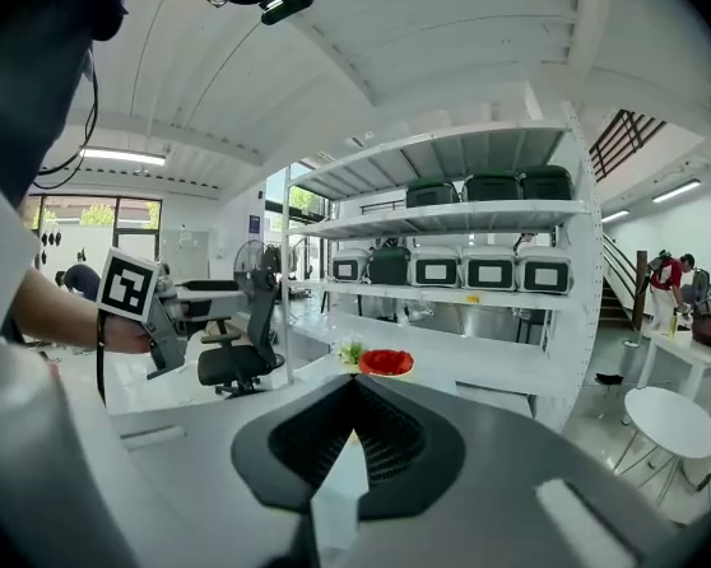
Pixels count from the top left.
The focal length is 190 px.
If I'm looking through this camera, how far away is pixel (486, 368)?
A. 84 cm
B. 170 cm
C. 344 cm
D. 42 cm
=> A
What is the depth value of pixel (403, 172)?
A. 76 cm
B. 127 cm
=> B
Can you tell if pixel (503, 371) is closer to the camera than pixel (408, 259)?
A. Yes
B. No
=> A
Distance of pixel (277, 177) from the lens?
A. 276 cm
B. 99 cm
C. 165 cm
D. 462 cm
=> D
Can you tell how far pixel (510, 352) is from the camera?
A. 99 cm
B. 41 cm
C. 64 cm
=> A
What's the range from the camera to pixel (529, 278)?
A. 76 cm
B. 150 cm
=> A
